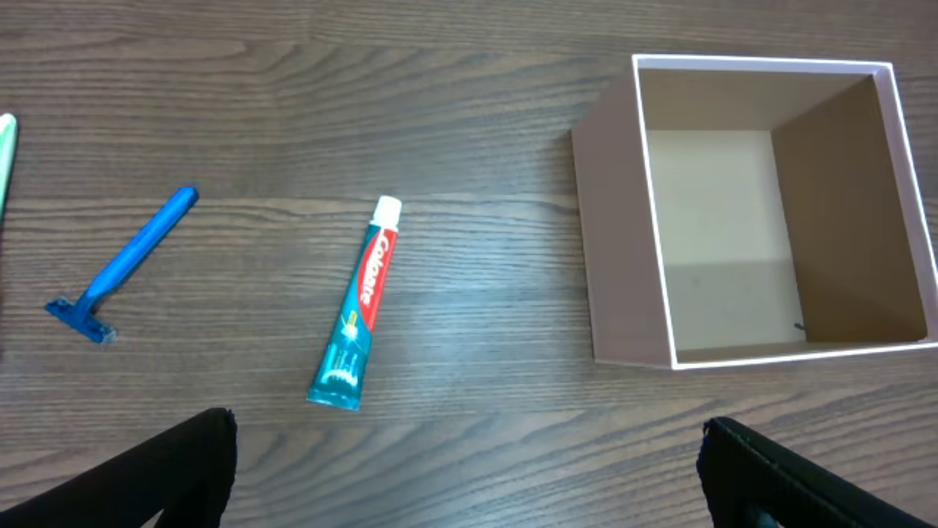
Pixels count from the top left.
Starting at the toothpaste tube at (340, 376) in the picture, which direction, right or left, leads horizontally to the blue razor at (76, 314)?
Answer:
left
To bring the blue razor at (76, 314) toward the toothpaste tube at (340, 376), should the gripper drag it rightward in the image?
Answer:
yes
